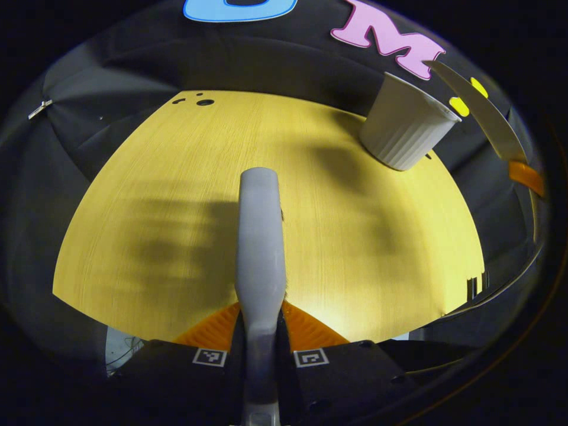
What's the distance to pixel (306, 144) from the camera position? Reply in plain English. I'd say 0.385 m.
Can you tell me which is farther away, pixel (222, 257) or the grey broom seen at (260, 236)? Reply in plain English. Looks like pixel (222, 257).
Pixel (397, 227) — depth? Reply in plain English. The camera is 0.310 m from pixel (397, 227).
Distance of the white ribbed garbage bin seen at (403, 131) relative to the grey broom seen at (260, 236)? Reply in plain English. Somewhere around 0.406 m.
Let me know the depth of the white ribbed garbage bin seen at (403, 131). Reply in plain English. Approximately 0.318 m.
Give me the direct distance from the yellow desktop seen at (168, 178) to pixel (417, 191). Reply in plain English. My estimate is 0.543 m.
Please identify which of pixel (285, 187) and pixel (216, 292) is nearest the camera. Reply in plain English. I'd say pixel (216, 292).
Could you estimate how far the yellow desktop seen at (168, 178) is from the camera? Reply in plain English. It's about 0.274 m away.
